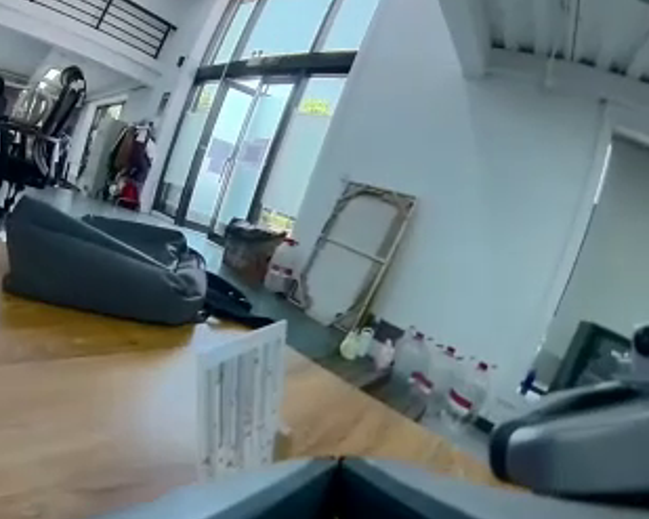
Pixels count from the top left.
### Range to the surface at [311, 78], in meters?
Around 3.560 m.

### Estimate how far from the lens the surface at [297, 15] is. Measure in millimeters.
Around 3834 mm.

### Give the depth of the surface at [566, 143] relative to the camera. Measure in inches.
Around 76.9 in.

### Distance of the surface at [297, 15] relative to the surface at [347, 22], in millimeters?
Around 911 mm.

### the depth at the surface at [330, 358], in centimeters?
Around 196.2 cm.

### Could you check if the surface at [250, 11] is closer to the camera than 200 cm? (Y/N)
N.

